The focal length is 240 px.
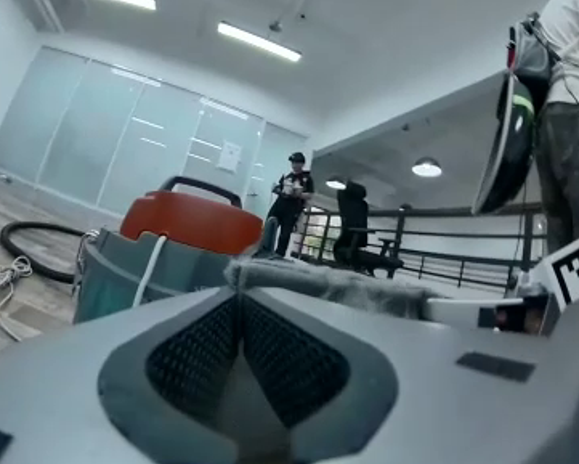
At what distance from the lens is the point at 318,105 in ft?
14.709

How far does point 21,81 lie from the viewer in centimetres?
200.8

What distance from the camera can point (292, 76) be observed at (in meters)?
4.180

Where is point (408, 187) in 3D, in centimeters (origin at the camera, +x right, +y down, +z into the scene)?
(378.7, -126.8, 749.2)

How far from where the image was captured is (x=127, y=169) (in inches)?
124.55

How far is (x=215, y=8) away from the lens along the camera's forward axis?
2.720m

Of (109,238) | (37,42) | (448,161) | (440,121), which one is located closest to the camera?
(109,238)

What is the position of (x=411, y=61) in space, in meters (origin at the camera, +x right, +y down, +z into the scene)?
(1.728, -2.095, 2.605)

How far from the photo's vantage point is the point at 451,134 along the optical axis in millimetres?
4669

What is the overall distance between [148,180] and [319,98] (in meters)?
3.660

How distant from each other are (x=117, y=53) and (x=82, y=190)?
2528 mm

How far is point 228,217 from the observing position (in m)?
0.304

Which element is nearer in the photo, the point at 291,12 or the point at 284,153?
the point at 291,12

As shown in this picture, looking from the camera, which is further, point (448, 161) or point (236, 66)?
point (448, 161)

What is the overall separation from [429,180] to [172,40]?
7.604 m

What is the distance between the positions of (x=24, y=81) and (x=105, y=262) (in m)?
5.175

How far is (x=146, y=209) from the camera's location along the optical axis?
272 mm

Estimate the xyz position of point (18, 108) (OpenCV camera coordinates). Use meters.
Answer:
(-4.458, -1.756, 2.100)

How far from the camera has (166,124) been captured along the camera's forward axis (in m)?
3.337

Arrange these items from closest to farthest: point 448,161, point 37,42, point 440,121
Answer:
point 37,42 < point 440,121 < point 448,161

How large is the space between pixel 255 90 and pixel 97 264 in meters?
4.584

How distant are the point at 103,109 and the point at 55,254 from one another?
3.392 metres

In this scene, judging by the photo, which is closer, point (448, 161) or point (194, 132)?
point (194, 132)
